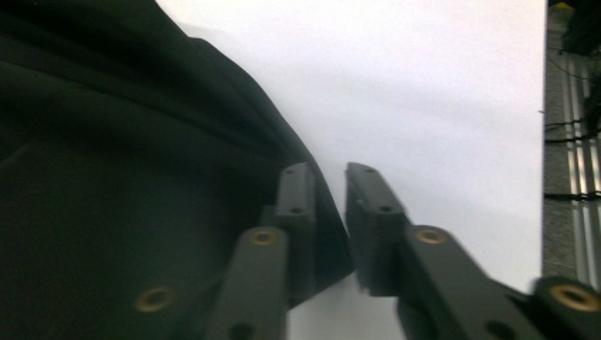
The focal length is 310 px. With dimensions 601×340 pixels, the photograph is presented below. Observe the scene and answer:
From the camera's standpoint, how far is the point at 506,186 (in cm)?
13.6

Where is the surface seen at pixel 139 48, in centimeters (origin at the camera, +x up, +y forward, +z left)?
(6.4, 16.3, 8.6)

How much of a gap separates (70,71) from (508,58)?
0.776 ft

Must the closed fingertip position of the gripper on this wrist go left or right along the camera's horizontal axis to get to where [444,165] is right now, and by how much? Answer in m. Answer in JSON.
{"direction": "right", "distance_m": 0.057}

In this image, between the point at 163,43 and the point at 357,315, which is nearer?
the point at 357,315

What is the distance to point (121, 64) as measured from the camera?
0.17m

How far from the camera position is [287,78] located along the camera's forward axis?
0.16 meters

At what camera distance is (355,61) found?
0.16 m

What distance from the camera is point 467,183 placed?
0.14 meters

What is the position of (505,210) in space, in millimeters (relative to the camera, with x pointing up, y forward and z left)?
(-18, 131, -88)

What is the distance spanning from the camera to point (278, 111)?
0.15 meters

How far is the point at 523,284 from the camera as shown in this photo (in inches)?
4.77

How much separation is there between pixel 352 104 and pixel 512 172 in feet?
0.26

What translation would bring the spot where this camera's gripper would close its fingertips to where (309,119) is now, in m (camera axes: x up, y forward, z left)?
(0.030, 0.035, 0.004)

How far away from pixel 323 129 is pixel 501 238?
0.09m

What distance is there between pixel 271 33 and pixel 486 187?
133mm

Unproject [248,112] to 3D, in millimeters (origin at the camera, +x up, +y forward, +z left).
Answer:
(27, 148, 25)

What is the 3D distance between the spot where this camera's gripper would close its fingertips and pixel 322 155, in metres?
0.03

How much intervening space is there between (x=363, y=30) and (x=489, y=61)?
0.07m

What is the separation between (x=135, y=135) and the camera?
0.487 feet

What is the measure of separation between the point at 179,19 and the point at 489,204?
188 millimetres

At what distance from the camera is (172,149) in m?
0.15

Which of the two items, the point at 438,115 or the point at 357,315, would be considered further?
the point at 438,115

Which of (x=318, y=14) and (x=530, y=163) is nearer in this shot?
(x=530, y=163)

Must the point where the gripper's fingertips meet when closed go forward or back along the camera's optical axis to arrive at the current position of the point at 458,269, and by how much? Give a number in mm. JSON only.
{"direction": "back", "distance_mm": 55}
